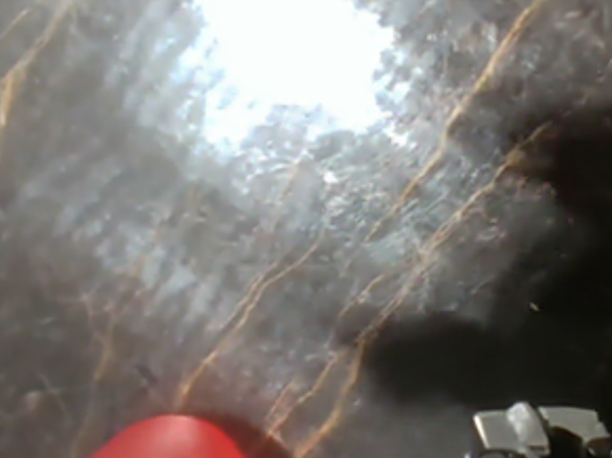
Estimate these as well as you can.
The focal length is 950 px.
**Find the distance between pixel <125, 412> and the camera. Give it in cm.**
33.8 cm.

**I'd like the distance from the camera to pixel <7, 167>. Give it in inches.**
13.0 in.

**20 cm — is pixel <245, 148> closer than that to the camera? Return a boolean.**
False

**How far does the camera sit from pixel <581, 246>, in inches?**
12.5 in.

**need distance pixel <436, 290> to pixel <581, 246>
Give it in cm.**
5.1 cm.

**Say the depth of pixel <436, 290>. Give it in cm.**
32.4 cm.

